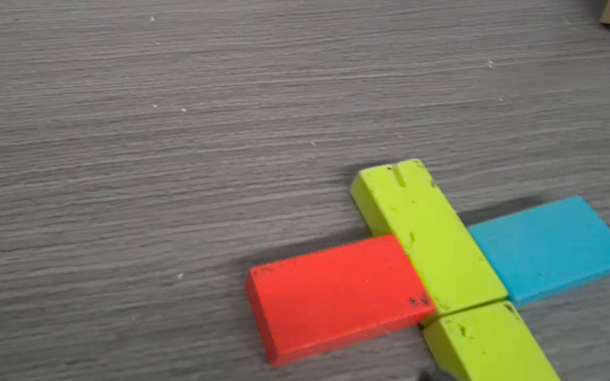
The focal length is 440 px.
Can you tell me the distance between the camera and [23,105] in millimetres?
192

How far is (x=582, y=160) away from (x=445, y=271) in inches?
4.63

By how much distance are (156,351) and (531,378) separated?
12.5cm

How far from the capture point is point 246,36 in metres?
0.260

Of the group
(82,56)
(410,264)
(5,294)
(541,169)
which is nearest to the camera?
(5,294)

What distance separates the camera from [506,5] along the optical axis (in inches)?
13.28

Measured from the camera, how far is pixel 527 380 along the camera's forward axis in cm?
17.3

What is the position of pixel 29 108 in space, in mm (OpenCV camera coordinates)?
(-137, -38, 192)

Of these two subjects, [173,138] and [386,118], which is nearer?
[173,138]

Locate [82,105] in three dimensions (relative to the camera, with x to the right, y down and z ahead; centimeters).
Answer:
(-11.2, -4.0, 20.1)

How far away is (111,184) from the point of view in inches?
7.13

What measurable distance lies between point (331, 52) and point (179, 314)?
0.172 meters

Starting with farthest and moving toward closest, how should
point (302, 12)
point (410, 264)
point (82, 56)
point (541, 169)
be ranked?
point (302, 12)
point (541, 169)
point (82, 56)
point (410, 264)

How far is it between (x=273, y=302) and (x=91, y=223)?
0.262 ft

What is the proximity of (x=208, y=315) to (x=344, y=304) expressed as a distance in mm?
49

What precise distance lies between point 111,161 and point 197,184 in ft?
0.137

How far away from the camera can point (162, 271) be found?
167 millimetres

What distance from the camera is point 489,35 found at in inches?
12.24

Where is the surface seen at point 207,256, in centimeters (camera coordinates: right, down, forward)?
(-4.0, 2.5, 17.7)

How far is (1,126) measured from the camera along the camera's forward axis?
0.182 metres

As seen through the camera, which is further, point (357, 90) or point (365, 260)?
point (357, 90)

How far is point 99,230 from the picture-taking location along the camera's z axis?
169 millimetres

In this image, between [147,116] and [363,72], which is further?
[363,72]
